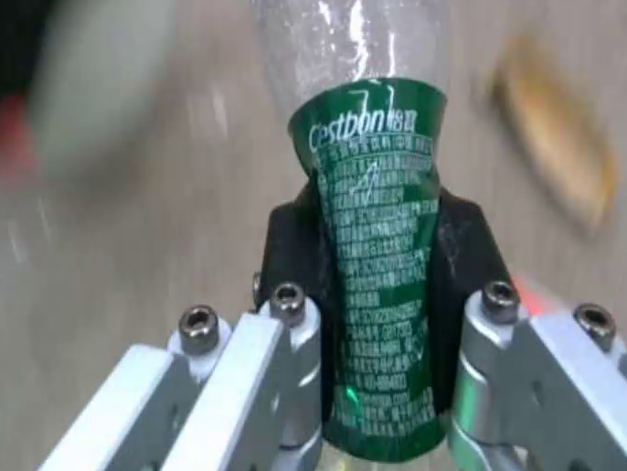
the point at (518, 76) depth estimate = 48.7 centimeters
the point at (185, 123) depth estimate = 53.1 centimeters
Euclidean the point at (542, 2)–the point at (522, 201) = 26.6 centimeters
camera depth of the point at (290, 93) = 11.9 centimeters
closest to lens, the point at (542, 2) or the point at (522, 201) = The point at (522, 201)
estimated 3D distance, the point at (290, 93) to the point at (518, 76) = 45.1 centimeters
